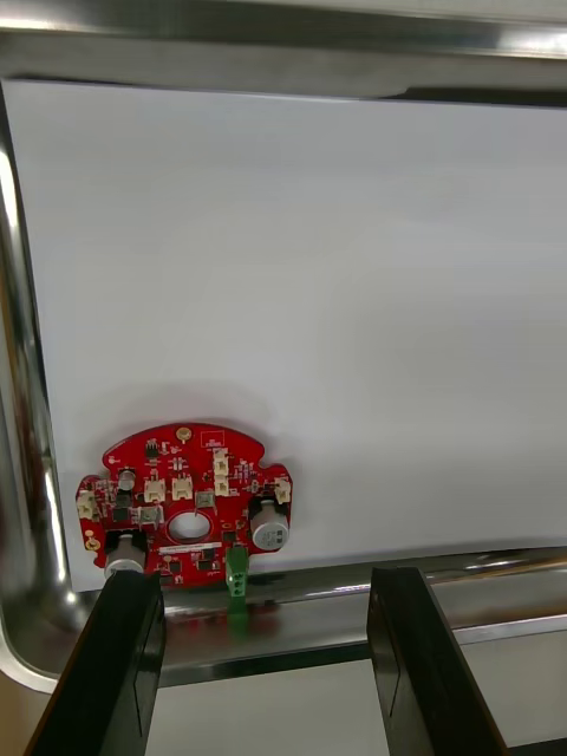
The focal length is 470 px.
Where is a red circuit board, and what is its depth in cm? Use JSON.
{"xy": [219, 476], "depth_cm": 19.1}
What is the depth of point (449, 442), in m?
0.223
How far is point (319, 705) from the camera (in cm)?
25.8
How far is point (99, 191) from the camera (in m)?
0.172
